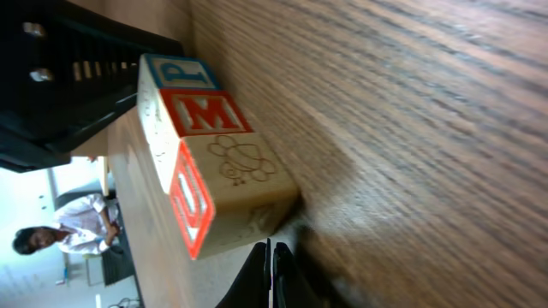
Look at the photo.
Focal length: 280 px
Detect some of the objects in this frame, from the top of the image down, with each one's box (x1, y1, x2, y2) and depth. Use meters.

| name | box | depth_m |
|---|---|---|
| black chair | [0, 0, 183, 172] | 0.127 |
| black chair | [54, 176, 135, 287] | 2.174 |

